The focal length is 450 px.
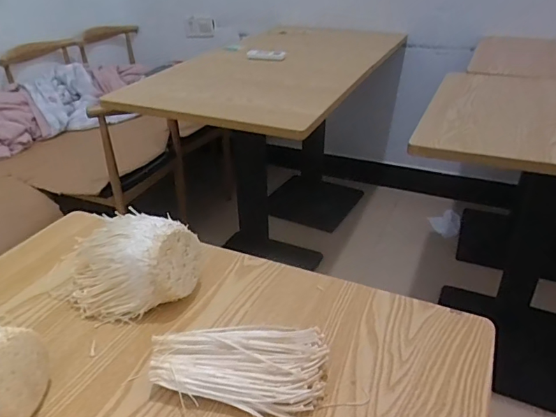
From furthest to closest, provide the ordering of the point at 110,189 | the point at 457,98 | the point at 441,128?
the point at 110,189
the point at 457,98
the point at 441,128

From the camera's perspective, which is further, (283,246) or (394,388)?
(283,246)

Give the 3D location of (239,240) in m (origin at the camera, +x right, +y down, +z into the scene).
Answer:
(-0.146, 0.123, 1.726)

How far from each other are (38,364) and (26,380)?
1.9cm

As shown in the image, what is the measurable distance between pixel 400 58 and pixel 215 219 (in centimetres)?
120.9

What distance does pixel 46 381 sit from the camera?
1.328ft

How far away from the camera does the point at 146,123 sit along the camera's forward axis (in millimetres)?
1650

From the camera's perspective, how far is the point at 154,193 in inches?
79.54

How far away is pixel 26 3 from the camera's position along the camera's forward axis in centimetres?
205.1

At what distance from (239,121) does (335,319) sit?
2.383ft

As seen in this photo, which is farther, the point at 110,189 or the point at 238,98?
the point at 110,189

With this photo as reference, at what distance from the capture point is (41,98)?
6.355 feet

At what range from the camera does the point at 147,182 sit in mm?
1731

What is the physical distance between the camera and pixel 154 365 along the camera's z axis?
0.400 metres

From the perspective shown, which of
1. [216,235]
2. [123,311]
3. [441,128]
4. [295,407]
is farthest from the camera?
[216,235]

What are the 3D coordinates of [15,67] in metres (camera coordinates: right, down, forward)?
(-1.218, -0.653, 2.081)

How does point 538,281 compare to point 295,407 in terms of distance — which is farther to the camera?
point 538,281

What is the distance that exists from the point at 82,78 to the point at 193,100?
127.8 cm

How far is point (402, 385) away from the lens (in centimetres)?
41.2

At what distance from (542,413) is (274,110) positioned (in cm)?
108.9

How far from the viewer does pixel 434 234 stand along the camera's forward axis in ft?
7.147

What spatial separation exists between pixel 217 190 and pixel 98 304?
1774 millimetres

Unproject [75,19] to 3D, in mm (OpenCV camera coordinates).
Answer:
(-1040, -970, 2316)
